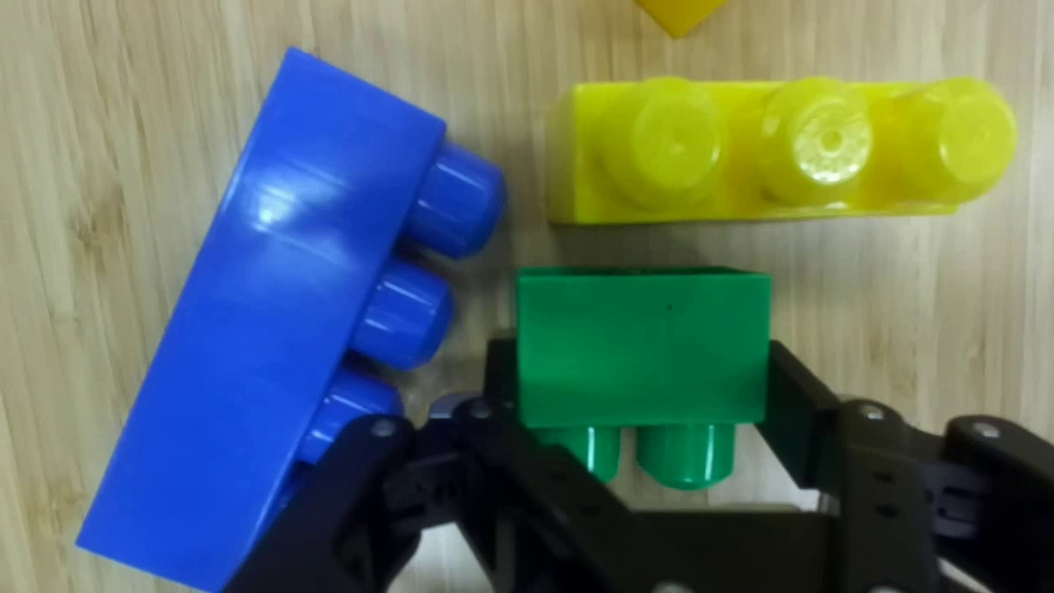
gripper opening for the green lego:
5.9 cm
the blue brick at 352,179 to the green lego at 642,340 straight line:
7.6 cm
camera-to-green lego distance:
14.1 cm
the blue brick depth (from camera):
13.7 cm
